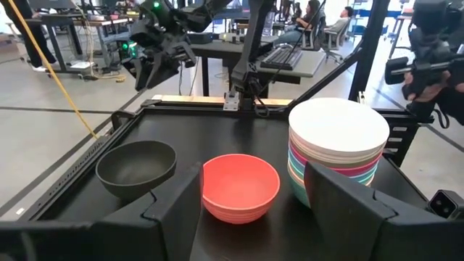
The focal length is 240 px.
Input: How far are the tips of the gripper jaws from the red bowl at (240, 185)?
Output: 0.382 m
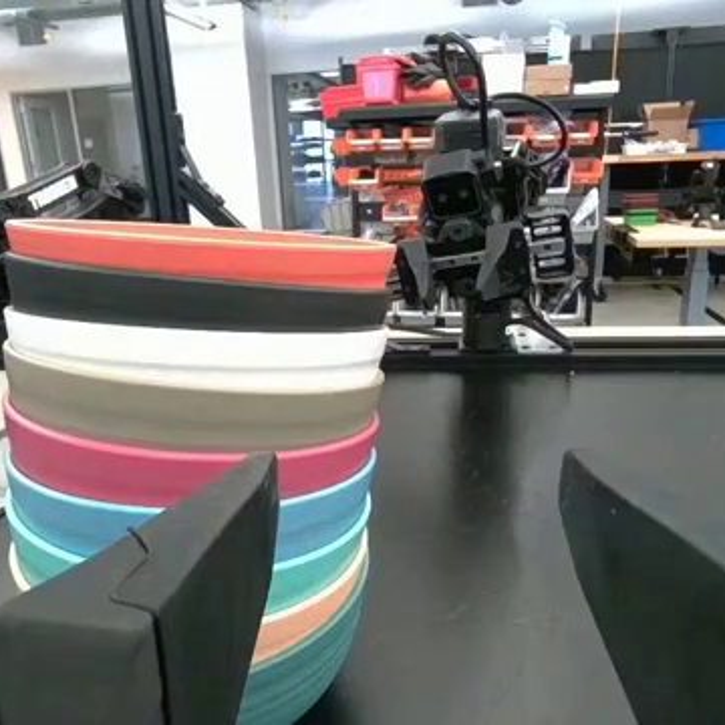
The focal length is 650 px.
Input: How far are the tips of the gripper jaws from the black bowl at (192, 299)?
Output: 0.117 m
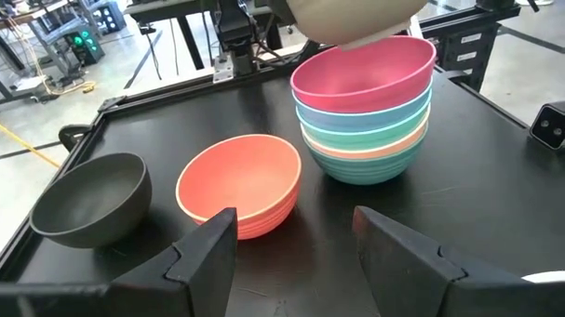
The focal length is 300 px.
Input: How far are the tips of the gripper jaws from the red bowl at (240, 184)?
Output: 0.310 m
